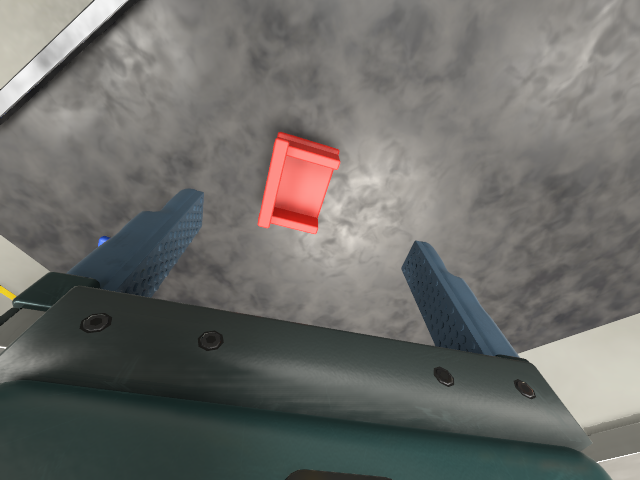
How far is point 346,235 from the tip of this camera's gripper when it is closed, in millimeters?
339

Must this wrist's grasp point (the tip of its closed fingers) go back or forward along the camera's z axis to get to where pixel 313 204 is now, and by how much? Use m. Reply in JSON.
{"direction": "forward", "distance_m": 0.295}

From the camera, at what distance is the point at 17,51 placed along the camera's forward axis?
3.424 ft

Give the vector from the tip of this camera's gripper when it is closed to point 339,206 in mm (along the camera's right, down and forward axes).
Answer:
(36, -50, 307)

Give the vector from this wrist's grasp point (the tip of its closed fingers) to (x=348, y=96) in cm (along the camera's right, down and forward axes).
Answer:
(4.2, -18.5, 22.6)

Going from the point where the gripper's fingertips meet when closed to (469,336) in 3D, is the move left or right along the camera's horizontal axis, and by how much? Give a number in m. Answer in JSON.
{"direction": "right", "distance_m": 0.057}

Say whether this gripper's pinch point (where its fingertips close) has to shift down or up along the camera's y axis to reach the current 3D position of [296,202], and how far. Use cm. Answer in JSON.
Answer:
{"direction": "up", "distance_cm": 5.5}

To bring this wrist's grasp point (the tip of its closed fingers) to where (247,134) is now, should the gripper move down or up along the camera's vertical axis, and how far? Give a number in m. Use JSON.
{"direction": "up", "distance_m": 0.143}

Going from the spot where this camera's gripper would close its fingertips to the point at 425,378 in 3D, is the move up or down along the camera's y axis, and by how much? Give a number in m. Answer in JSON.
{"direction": "down", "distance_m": 0.033}

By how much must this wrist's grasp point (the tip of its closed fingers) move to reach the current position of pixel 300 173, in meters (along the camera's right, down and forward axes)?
(-0.024, -0.094, 0.270)

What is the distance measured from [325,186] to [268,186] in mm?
90

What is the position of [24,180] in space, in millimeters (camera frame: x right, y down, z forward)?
(-439, -88, 427)

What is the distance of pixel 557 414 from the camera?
0.063 metres

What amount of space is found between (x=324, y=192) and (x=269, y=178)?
0.093 m

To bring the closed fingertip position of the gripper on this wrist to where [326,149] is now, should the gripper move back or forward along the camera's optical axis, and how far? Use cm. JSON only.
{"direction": "forward", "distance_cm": 25.3}

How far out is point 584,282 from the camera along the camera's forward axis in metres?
0.553

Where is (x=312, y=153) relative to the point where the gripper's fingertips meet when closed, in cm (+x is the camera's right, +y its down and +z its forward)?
(-0.5, -10.9, 22.2)

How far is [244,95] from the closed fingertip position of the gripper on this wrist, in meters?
0.304

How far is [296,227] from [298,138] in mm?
126

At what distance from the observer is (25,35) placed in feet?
3.347
